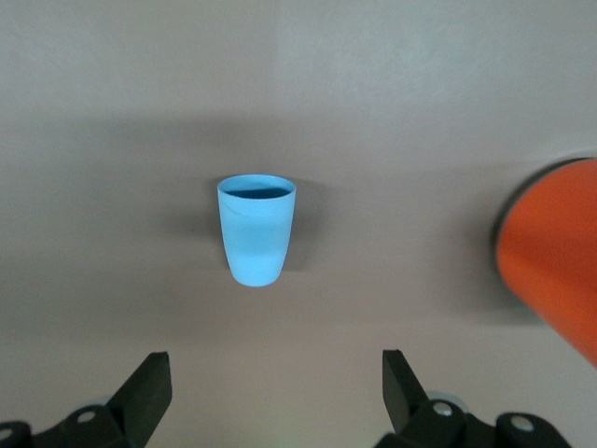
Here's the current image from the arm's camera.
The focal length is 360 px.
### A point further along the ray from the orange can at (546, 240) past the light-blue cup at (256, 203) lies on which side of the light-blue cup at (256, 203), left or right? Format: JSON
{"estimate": "left"}

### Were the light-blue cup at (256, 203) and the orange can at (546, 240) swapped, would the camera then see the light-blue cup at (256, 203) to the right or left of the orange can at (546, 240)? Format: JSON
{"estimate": "right"}

